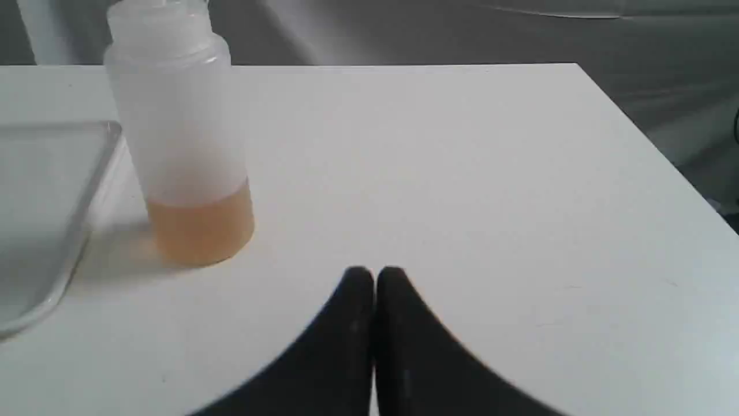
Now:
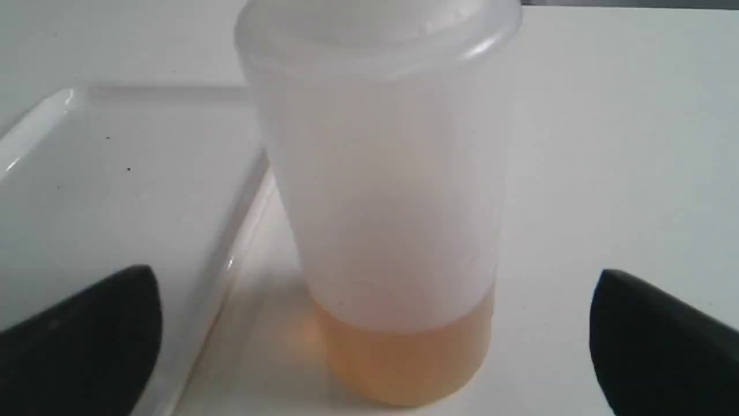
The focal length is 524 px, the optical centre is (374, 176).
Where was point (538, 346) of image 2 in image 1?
[280, 229]
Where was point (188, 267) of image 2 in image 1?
[56, 226]
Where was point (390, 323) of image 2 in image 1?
[189, 199]
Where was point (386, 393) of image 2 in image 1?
[194, 254]
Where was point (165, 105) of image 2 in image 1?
[14, 141]
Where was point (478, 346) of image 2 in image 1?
[244, 225]
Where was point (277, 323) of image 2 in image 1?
[125, 244]
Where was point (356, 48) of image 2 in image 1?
[158, 60]
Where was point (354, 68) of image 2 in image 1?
[158, 68]
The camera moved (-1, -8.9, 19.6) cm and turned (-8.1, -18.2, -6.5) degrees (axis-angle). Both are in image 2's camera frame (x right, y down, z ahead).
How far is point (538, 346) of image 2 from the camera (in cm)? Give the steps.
Same point in image 1: (280, 229)
Lens distortion: small
With the camera's turn undone = (280, 229) rotated by (8.1, 18.2, 6.5) degrees = (447, 153)
Parallax in y = 153 - 346 = -193 px
Pixels from centre = 153 - 176 = -23 px
Depth = (focal length * move down - pixels from centre * move ahead) / parallax = (524 * (-8.9) - (-23) * 19.6) / (-193) = (-4663.6 - (-450.8)) / (-193) = -4212.8 / (-193) = 21.8 cm
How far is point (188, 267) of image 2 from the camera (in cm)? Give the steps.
Same point in image 1: (56, 226)
Lens distortion: small
With the camera's turn undone = (56, 226) rotated by (8.1, 18.2, 6.5) degrees = (253, 127)
Parallax in y = 127 - 267 = -140 px
Pixels from centre = 127 - 176 = -49 px
Depth = (focal length * move down - pixels from centre * move ahead) / parallax = (524 * (-8.9) - (-49) * 19.6) / (-140) = (-4663.6 - (-960.4)) / (-140) = -3703.2 / (-140) = 26.5 cm
